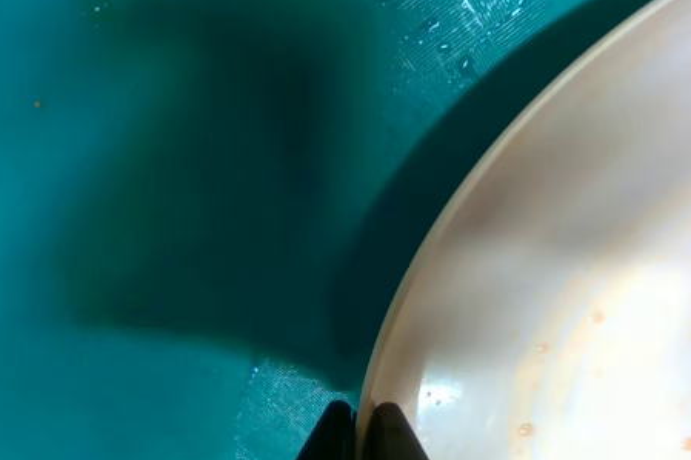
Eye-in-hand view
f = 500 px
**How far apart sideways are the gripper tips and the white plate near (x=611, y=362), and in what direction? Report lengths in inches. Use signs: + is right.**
2

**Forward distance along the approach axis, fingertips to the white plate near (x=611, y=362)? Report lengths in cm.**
1

